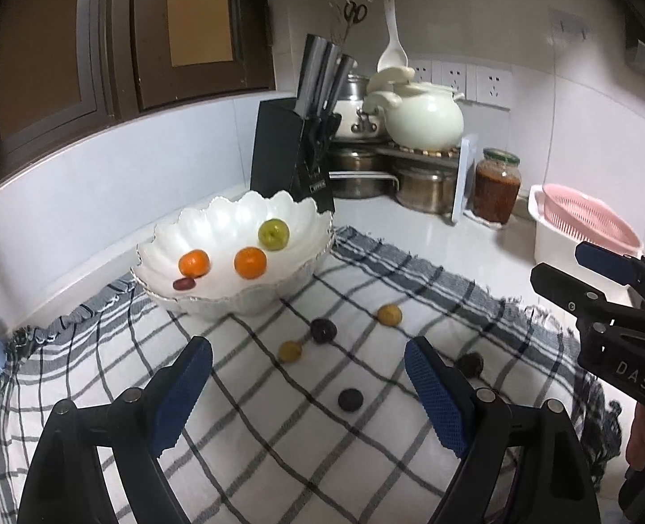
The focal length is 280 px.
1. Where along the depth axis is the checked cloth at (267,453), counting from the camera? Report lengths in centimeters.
Somewhere near 18 centimeters.
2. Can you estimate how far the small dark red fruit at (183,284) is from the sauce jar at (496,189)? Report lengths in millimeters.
roughly 570 millimeters
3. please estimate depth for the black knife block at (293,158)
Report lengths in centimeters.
Estimated at 42 centimeters.
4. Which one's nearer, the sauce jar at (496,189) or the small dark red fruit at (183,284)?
The nearer one is the small dark red fruit.
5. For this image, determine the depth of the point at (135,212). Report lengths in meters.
Roughly 0.39 meters.
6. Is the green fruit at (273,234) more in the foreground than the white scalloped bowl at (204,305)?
no
